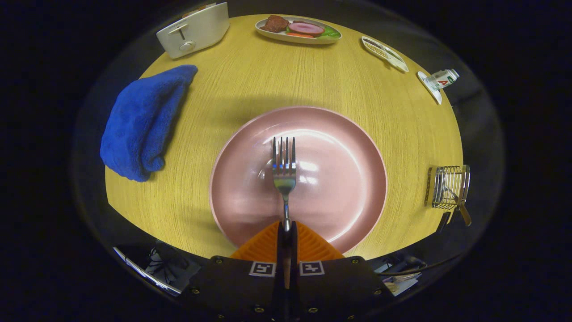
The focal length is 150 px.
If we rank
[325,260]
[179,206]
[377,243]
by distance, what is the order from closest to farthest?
[325,260] → [179,206] → [377,243]

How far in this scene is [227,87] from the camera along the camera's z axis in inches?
6.92

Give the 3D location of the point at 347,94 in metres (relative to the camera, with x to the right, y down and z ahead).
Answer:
(0.096, -0.139, 0.203)

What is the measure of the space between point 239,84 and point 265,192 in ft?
0.602

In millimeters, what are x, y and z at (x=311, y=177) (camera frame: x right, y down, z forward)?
(25, 15, 177)

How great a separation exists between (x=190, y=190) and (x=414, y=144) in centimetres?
39.9

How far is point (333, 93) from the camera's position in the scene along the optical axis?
199 mm

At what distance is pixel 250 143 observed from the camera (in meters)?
0.159

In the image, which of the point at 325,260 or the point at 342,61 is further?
the point at 342,61

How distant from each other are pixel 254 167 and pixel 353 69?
0.932ft

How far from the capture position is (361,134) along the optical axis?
0.528 ft

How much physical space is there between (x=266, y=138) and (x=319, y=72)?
17.3 cm

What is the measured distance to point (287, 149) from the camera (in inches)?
6.26

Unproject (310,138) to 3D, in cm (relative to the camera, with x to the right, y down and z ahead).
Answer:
(2.5, -3.9, 17.4)

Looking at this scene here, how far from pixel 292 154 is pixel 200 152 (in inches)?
4.69

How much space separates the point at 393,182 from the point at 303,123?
0.186 meters

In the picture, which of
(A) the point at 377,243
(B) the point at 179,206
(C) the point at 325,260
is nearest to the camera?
(C) the point at 325,260

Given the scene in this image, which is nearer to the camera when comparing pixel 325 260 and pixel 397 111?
pixel 325 260

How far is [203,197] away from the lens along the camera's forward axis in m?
0.161

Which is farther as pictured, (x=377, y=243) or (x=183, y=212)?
(x=377, y=243)

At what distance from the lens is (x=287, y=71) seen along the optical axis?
19.2 cm

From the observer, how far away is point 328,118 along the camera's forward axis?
6.29 inches

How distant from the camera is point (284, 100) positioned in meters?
0.187
